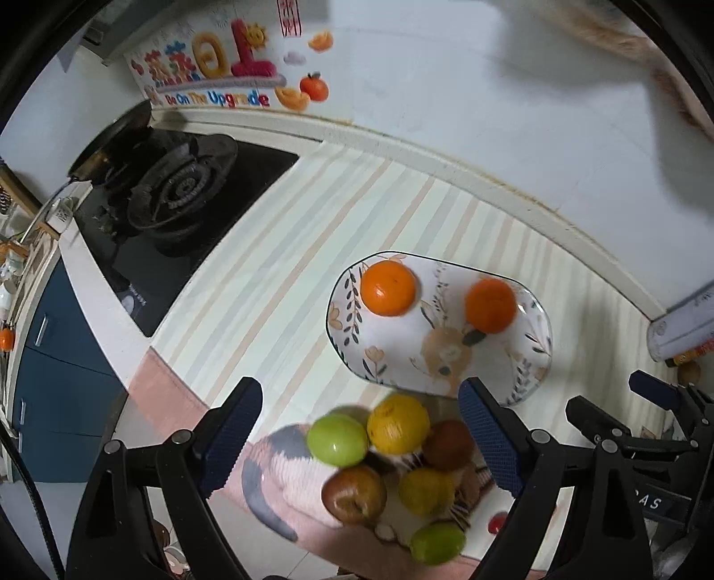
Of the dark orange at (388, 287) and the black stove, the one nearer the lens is the dark orange.
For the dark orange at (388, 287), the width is 59 mm.
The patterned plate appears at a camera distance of 302 mm.
